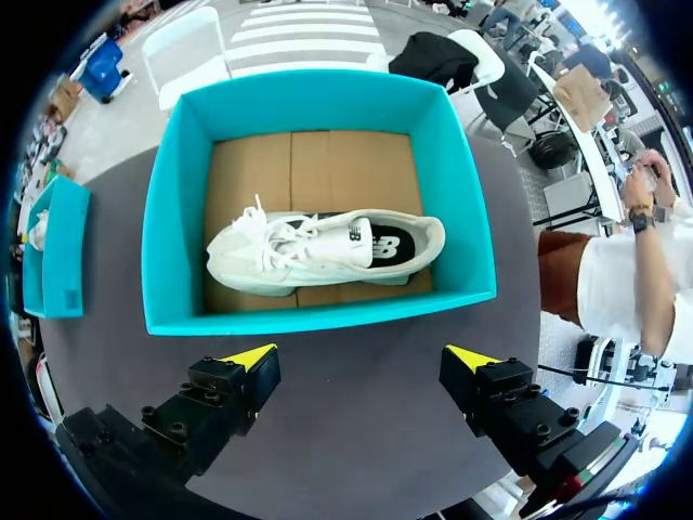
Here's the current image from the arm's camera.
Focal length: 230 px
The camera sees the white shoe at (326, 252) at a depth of 22.5 cm.
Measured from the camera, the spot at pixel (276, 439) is 28.1 cm away.
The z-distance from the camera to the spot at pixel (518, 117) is 73.8 cm.
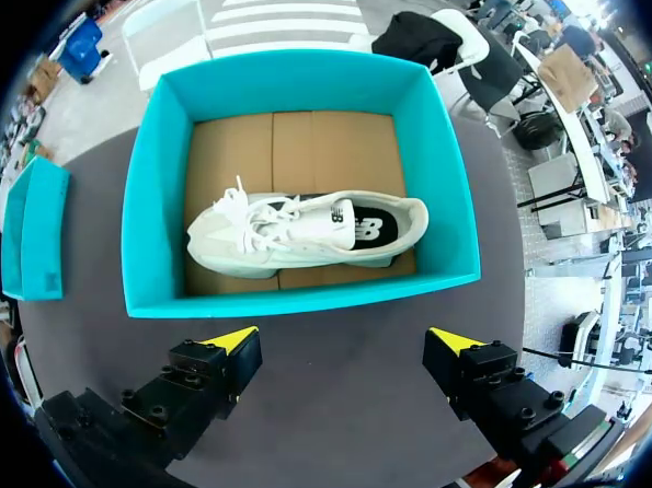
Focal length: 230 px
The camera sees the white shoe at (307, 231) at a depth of 22.9 cm.
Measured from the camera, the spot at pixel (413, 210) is 23.0 cm away.
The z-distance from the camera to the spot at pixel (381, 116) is 36.0 cm.
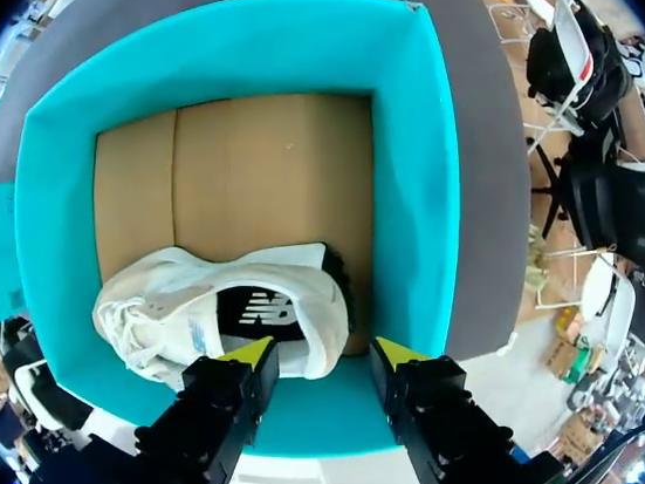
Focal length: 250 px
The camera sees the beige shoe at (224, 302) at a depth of 20.2 cm.
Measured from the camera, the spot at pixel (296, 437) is 14.0 cm away.
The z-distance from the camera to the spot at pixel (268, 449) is 12.7 cm.
